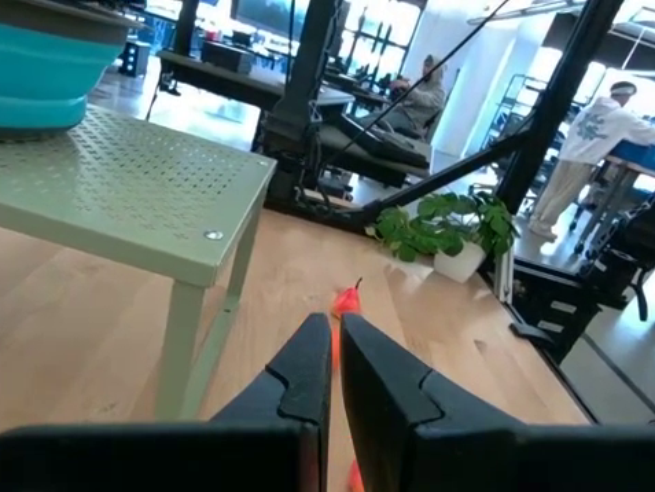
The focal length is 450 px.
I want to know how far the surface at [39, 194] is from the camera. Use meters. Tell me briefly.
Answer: Depth: 0.195m.
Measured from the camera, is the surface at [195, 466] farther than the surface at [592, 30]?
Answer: No.
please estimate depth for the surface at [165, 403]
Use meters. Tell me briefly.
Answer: That's 0.216m.
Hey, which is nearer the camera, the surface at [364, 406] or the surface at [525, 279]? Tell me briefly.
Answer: The surface at [364, 406] is in front.
